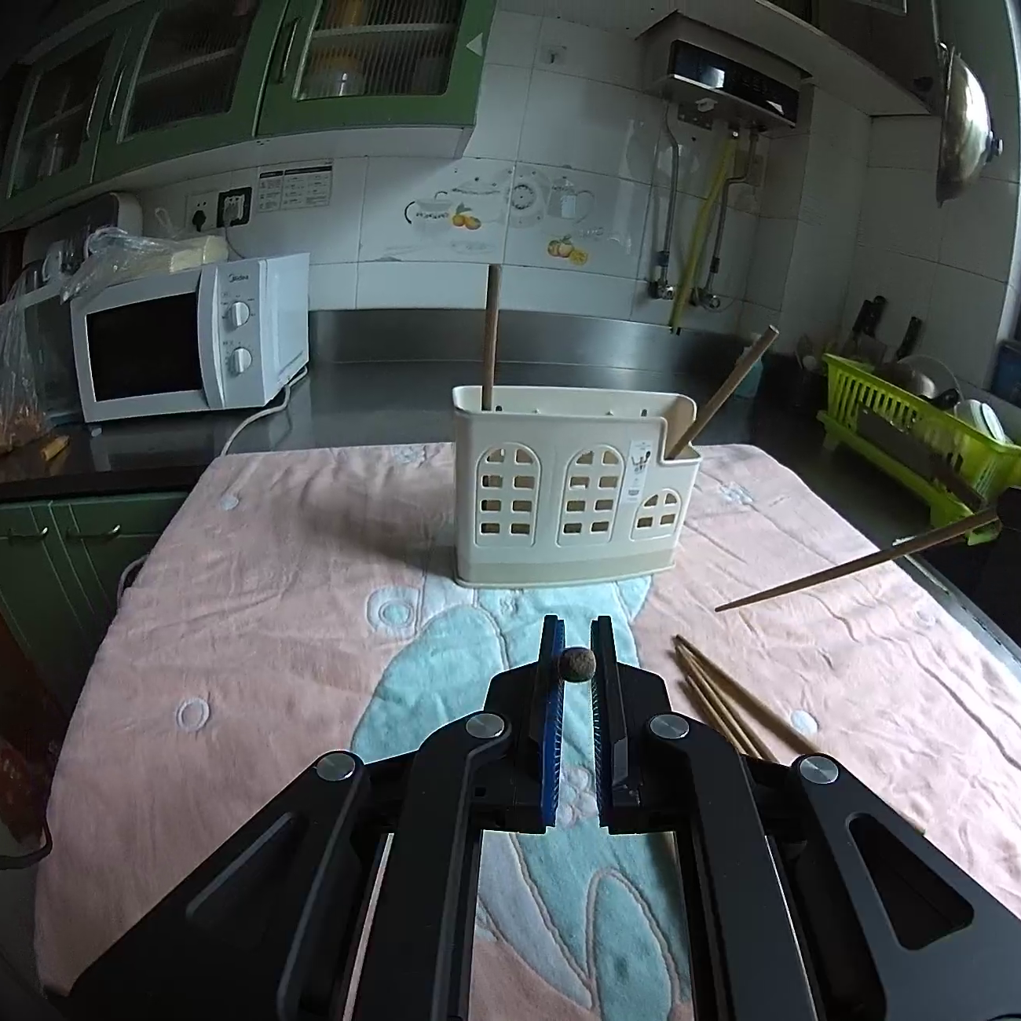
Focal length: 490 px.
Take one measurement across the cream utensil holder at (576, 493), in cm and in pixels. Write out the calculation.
Real span ≈ 15.8 cm
Edges: (576, 388), (576, 583)
Span in the image = 583 - 388 = 195 px
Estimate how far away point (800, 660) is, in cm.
34.2
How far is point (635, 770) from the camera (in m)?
0.070
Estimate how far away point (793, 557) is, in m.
0.473
